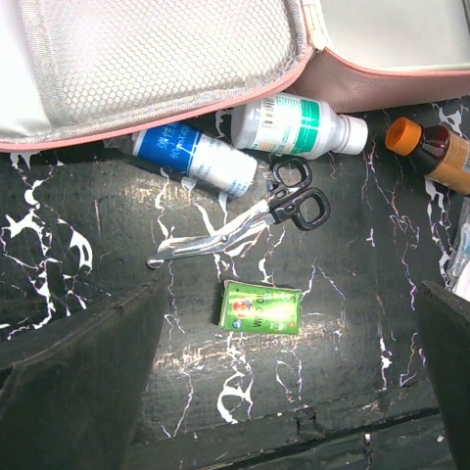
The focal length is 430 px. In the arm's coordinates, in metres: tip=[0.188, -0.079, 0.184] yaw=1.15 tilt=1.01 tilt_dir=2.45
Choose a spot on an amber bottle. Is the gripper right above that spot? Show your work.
Amber bottle: at (447, 159)
Where the gripper would land: (197, 280)
Offset right in the image ~ 0.195 m
Offset up in the image ~ 0.099 m
Image right, in the arm's axes = (cos(yaw), sin(yaw)) = (cos(1.15), sin(1.15)) = (0.408, 0.913)
Image up, in the arm's axes = (-sin(yaw), cos(yaw)) = (-0.913, 0.408)
Move = offset right * image right + offset up * image up = 0.195 * (0.408, 0.913) + 0.099 * (-0.913, 0.408) = (-0.011, 0.218) m
Target = tip + move = (0.188, -0.079) + (-0.011, 0.218) = (0.177, 0.139) m
Length of the move = sqrt((-0.011)**2 + 0.218**2) = 0.218 m
Lined up (within 0.02 m)? 0.218 >= 0.02, so no
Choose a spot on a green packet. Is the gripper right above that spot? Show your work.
Green packet: at (260, 308)
Where the gripper would land: (197, 280)
Offset right in the image ~ 0.042 m
Offset up in the image ~ -0.020 m
Image right, in the arm's axes = (cos(yaw), sin(yaw)) = (cos(1.15), sin(1.15)) = (0.408, 0.913)
Image up, in the arm's axes = (-sin(yaw), cos(yaw)) = (-0.913, 0.408)
Move = offset right * image right + offset up * image up = 0.042 * (0.408, 0.913) + (-0.020) * (-0.913, 0.408) = (0.035, 0.030) m
Target = tip + move = (0.188, -0.079) + (0.035, 0.030) = (0.223, -0.049) m
Length of the move = sqrt(0.035**2 + 0.030**2) = 0.046 m
Lined up (within 0.02 m)? 0.046 >= 0.02, so no
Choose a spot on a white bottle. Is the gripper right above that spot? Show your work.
White bottle: at (289, 124)
Where the gripper would land: (197, 280)
Offset right in the image ~ 0.053 m
Offset up in the image ~ 0.109 m
Image right, in the arm's axes = (cos(yaw), sin(yaw)) = (cos(1.15), sin(1.15)) = (0.408, 0.913)
Image up, in the arm's axes = (-sin(yaw), cos(yaw)) = (-0.913, 0.408)
Move = offset right * image right + offset up * image up = 0.053 * (0.408, 0.913) + 0.109 * (-0.913, 0.408) = (-0.078, 0.093) m
Target = tip + move = (0.188, -0.079) + (-0.078, 0.093) = (0.110, 0.014) m
Length of the move = sqrt((-0.078)**2 + 0.093**2) = 0.121 m
Lined up (within 0.02 m)? 0.121 >= 0.02, so no
